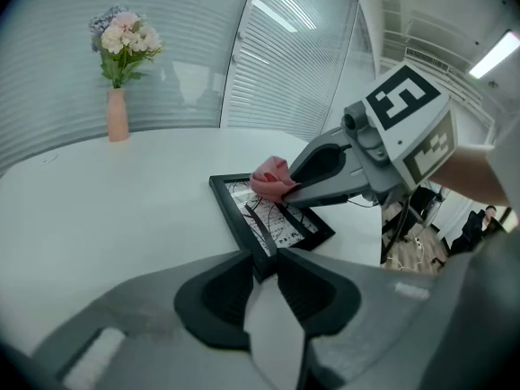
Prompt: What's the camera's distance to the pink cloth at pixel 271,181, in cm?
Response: 15.5 centimeters.

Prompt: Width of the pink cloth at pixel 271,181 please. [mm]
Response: 48 millimeters.

